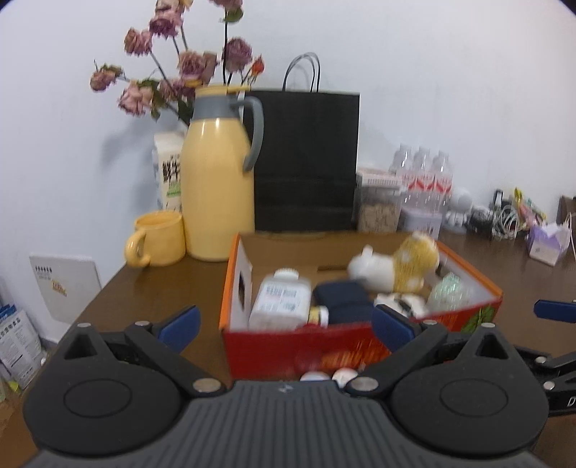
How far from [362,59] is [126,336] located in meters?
0.75

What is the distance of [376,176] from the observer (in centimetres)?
54.2

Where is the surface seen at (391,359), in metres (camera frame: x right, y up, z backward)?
(0.031, -0.035, -0.070)

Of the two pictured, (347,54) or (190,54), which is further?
(347,54)

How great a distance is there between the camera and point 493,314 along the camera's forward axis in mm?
252

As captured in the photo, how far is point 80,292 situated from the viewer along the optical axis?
2.644 ft

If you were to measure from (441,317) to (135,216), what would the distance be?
0.79 meters

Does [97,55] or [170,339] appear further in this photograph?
[97,55]

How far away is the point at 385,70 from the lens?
0.58m

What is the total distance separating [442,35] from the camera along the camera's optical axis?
1.710ft

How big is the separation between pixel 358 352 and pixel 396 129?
0.62m

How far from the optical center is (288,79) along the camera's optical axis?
592 millimetres

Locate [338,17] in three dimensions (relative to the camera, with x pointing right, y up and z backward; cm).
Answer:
(13.6, 59.0, -51.9)

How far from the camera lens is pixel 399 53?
558 mm

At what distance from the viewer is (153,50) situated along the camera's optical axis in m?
0.53

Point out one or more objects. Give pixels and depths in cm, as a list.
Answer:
- white pill bottle (281, 302): 29.8 cm
- yellow thermos jug (215, 179): 43.1 cm
- black paper bag (306, 158): 56.8 cm
- yellow mug (158, 239): 43.6 cm
- dark blue pouch (342, 298): 33.3 cm

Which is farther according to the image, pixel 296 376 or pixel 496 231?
pixel 496 231

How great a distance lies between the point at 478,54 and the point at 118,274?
113.6cm
